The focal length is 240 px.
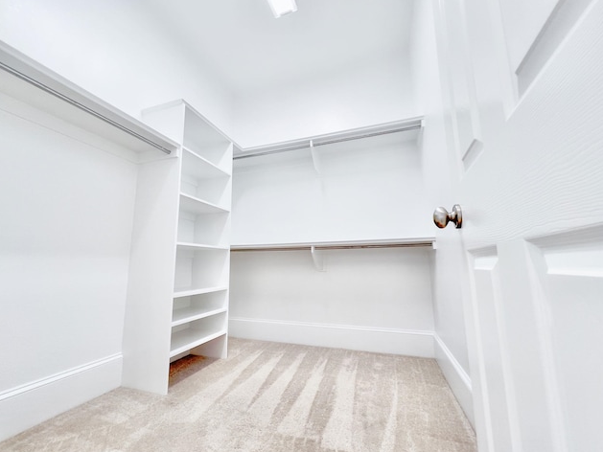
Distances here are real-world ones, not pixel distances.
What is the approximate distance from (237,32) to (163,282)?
2.21 metres

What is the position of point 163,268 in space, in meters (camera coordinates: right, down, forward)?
(-0.84, 0.26, 1.45)

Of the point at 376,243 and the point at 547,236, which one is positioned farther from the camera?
the point at 376,243

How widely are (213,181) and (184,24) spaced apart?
1366 millimetres

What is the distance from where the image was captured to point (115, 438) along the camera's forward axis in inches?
40.0

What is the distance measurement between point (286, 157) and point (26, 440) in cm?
237

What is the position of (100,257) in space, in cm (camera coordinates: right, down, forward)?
(-121, 19, 143)

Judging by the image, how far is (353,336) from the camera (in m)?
2.04

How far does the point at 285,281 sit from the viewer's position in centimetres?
234

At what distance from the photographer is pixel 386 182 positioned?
219 centimetres

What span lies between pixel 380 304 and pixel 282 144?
5.43 ft

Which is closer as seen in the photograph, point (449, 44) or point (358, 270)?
point (449, 44)

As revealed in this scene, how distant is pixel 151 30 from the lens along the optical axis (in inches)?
74.7

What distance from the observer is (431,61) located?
4.87 feet

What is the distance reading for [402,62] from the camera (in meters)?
2.32

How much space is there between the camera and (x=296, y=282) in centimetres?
230

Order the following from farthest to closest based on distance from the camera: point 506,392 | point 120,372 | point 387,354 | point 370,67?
point 370,67, point 387,354, point 120,372, point 506,392

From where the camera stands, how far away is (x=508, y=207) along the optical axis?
0.39 m

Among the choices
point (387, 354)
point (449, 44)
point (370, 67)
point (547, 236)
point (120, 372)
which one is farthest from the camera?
point (370, 67)

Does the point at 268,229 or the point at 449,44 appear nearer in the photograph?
the point at 449,44

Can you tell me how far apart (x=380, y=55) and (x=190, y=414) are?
3141 millimetres

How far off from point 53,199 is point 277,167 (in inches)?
68.2

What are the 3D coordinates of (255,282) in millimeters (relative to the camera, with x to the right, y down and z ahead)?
(-465, 571, 2427)
